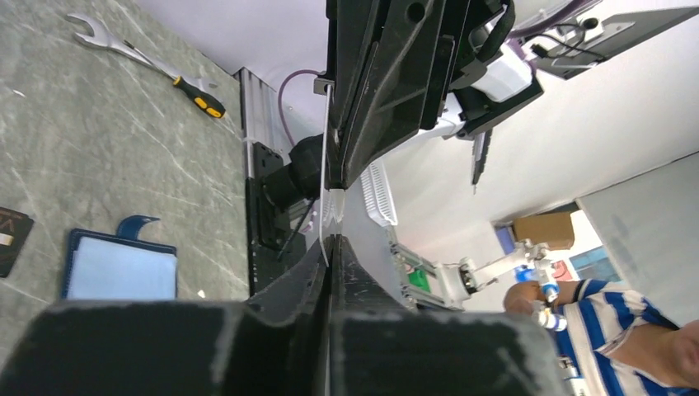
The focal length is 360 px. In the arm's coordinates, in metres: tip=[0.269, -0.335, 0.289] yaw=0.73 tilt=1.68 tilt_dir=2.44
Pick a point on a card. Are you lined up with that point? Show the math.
Card: at (18, 228)
Where the gripper would land, going straight down: (45, 394)
Offset right in the picture: about -0.087 m
Offset up in the picture: about 0.099 m
Picture right, in the arm's axes = (cos(yaw), sin(yaw)) = (cos(0.73), sin(0.73)) = (0.745, 0.667)
Picture up, in the arm's axes = (-sin(yaw), cos(yaw)) = (-0.667, 0.745)
Move = offset right * picture right + offset up * picture up = -0.087 * (0.745, 0.667) + 0.099 * (-0.667, 0.745) = (-0.131, 0.016) m
New position = tip + move = (0.269, -0.335) + (-0.131, 0.016) = (0.138, -0.319) m
Length of the move = sqrt((-0.131)^2 + 0.016^2) = 0.132 m
Lined up (within 0.02 m)? 0.132 >= 0.02, so no
